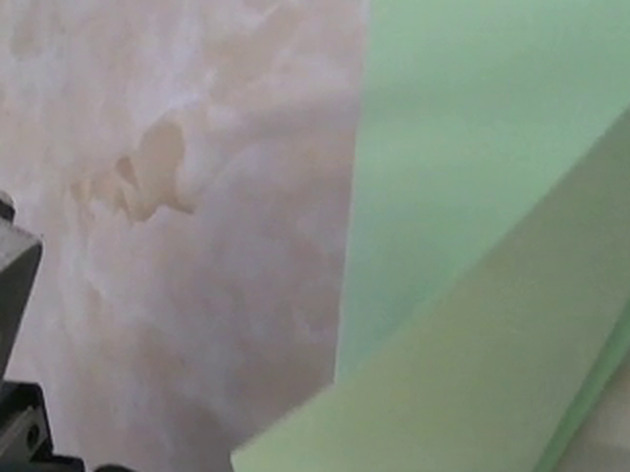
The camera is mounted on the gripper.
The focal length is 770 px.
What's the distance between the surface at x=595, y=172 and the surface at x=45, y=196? 8.9 inches
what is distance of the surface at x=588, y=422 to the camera 4.6 inches
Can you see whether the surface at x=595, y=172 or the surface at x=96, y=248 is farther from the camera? the surface at x=96, y=248
